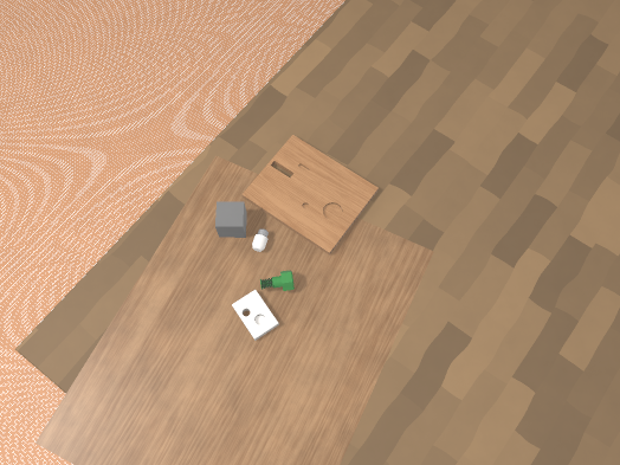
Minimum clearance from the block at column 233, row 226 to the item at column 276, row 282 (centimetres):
9
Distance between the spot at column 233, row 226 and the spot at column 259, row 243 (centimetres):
5
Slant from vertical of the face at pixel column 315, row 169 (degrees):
89
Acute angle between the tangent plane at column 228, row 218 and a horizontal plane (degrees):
0
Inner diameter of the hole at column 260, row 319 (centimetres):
2
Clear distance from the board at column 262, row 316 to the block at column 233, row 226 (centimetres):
10
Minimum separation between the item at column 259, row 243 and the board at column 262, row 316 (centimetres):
7
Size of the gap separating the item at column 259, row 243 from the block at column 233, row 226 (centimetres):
2
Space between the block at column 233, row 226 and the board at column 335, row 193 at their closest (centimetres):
2
